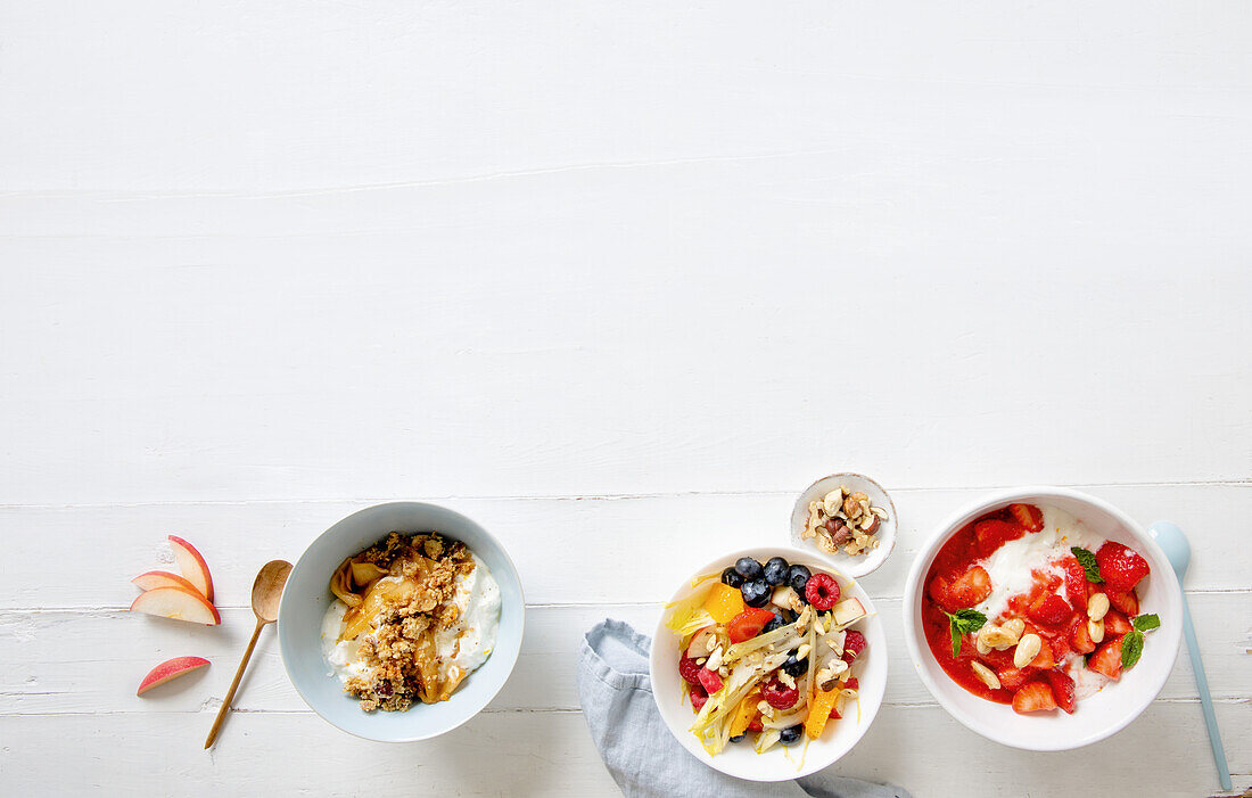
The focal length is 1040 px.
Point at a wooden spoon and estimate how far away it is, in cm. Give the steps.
Location: (264, 615)
Opposite edges: (207, 748), (282, 560)
Apparent span = √((282 − 207)² + (748 − 560)²) = 202 px
Actual span ≈ 13.2 cm
Distance = focal length × actual span ÷ apparent span = 1040 × 13.2 ÷ 202 = 68.0 cm
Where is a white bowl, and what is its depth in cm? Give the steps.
Location: (1089, 708)
Opposite edges: (924, 683), (1177, 587)
Apparent span = √((1177 − 924)² + (683 − 587)²) = 271 px
Actual span ≈ 15.4 cm
Distance = focal length × actual span ÷ apparent span = 1040 × 15.4 ÷ 271 = 59.1 cm
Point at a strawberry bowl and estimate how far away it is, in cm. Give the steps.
Location: (1043, 618)
Opposite edges: (905, 587), (1178, 648)
Apparent span = √((1178 − 905)² + (648 − 587)²) = 280 px
Actual span ≈ 16.2 cm
Distance = focal length × actual span ÷ apparent span = 1040 × 16.2 ÷ 280 = 60.2 cm
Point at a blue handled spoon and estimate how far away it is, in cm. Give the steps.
Location: (1188, 632)
Opposite edges: (1166, 521), (1226, 789)
Apparent span = √((1226 − 1166)² + (789 − 521)²) = 275 px
Actual span ≈ 17.5 cm
Distance = focal length × actual span ÷ apparent span = 1040 × 17.5 ÷ 275 = 66.2 cm
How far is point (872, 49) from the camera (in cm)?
69.2
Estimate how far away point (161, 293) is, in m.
0.706
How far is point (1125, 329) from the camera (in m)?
0.682
